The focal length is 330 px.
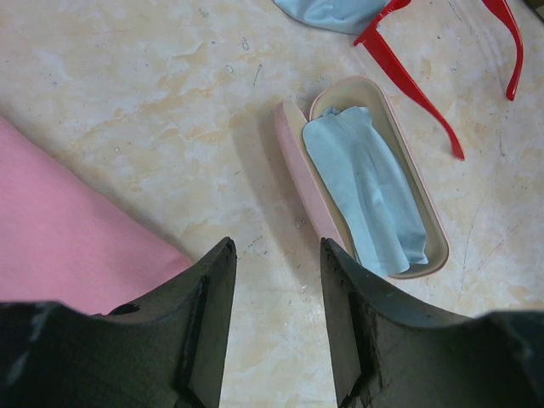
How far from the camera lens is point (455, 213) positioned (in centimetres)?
30.8

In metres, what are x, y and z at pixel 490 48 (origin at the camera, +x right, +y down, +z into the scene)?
(0.222, -0.162, 0.342)

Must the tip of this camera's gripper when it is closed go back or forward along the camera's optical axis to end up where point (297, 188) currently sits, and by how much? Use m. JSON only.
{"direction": "forward", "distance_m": 0.104}

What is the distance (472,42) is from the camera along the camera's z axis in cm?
33.5

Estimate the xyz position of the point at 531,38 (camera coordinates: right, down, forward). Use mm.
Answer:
(281, -183, 362)

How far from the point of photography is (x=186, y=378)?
0.246 feet

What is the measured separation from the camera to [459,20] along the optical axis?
332 millimetres

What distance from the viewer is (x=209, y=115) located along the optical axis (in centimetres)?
24.6

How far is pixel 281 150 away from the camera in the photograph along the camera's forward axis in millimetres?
260

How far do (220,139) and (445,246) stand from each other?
0.609 feet

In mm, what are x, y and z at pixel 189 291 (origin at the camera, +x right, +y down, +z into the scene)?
(-23, 23, 88)

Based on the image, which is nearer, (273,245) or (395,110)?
(273,245)

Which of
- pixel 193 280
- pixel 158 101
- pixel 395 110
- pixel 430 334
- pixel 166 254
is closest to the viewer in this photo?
pixel 430 334

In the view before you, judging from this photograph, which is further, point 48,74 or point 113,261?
point 48,74

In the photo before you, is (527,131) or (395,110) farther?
(527,131)

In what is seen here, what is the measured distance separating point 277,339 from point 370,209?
12.1cm

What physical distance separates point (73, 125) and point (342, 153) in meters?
0.19

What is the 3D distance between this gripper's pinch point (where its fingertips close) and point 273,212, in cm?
10.6

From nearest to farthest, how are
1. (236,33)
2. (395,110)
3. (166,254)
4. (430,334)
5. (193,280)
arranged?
(430,334) → (193,280) → (166,254) → (236,33) → (395,110)

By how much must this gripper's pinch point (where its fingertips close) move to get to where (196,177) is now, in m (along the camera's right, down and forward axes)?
(-0.058, -0.039, 0.090)

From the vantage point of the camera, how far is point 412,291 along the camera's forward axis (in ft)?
0.94

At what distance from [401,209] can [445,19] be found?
0.699ft

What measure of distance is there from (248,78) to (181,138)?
71 mm

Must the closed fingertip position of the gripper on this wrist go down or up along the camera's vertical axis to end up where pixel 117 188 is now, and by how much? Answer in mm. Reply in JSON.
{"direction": "up", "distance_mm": 30}

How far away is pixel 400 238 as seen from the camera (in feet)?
0.84

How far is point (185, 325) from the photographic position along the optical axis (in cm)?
7.4

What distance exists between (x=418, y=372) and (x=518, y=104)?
0.40m
